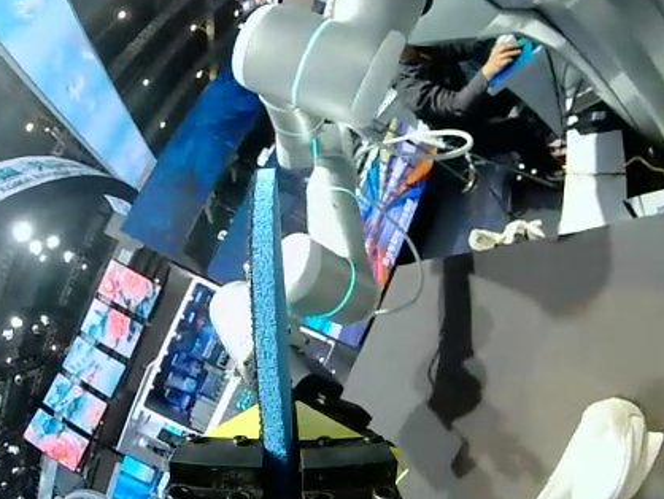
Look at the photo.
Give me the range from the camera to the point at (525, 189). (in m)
Close to 1.75 m.

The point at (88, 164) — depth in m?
It's 4.24 m away.

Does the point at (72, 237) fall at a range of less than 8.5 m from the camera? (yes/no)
yes

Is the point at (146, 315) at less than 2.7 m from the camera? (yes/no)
no

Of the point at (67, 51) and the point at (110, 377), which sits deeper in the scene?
It's the point at (110, 377).

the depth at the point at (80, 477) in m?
Maybe 4.02 m.

